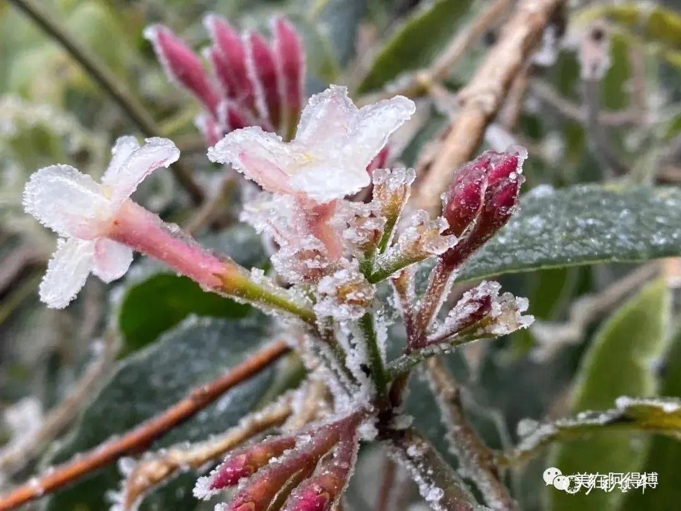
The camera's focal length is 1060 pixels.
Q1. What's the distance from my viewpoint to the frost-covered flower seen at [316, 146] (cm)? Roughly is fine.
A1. Depth: 6 centimeters.

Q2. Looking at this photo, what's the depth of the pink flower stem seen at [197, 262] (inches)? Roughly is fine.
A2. I'd estimate 3 inches.

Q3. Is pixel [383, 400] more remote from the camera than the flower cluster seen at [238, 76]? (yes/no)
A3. No.

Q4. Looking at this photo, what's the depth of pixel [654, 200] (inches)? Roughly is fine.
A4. Around 3 inches.

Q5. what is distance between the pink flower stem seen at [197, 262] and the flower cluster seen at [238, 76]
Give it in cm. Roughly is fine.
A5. It's about 3 centimeters.

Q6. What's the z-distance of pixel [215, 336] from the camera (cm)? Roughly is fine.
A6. Maybe 10 centimeters.

